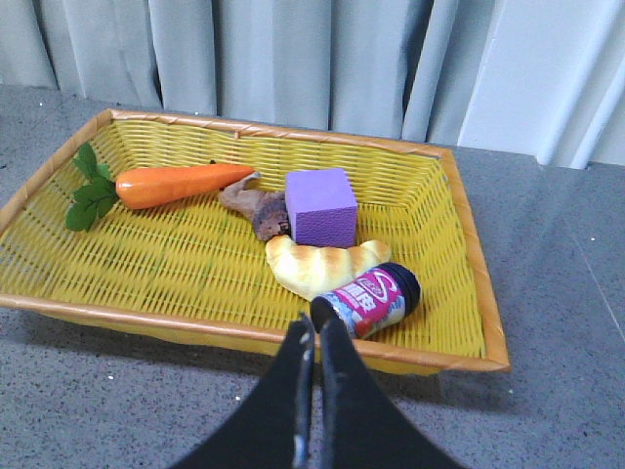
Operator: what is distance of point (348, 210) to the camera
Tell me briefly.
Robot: The distance between the lens and point (348, 210) is 0.442 m.
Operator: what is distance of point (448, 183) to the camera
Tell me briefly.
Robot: The distance between the lens and point (448, 183) is 0.474 m.
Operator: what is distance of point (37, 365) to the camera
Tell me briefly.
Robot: The distance between the lens and point (37, 365) is 0.361 m.
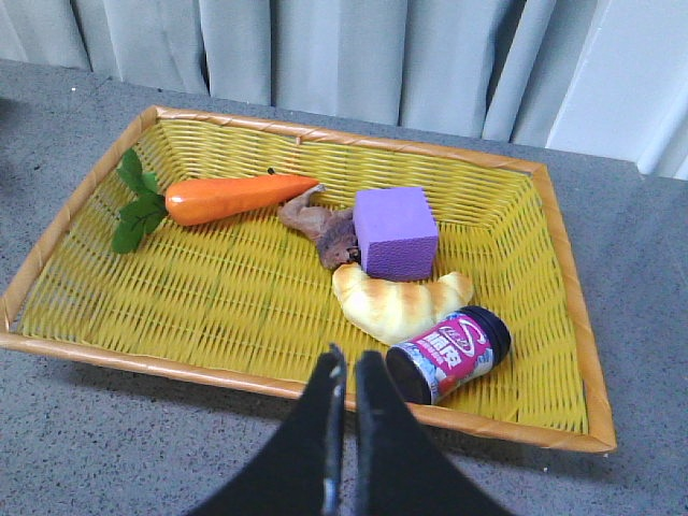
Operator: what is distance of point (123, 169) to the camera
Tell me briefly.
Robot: The distance between the lens and point (123, 169) is 0.462 m.
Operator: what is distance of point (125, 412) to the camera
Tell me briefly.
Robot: The distance between the lens and point (125, 412) is 0.367 m.
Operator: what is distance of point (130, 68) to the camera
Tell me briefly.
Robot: The distance between the lens and point (130, 68) is 0.660 m.
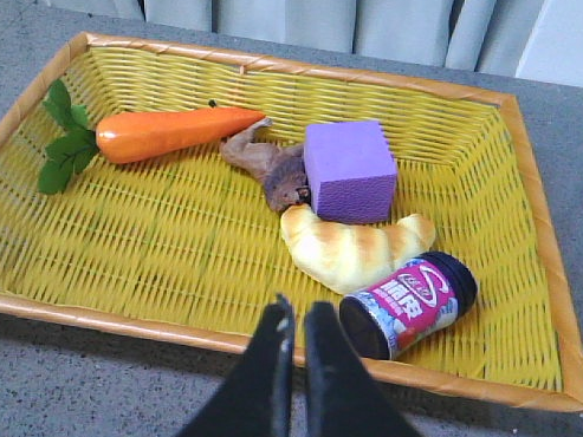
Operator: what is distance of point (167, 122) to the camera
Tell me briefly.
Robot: The distance between the lens and point (167, 122) is 0.477 m.
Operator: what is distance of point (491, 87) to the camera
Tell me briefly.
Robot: The distance between the lens and point (491, 87) is 0.637 m.
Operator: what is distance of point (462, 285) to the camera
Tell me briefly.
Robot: The distance between the lens and point (462, 285) is 0.374 m.
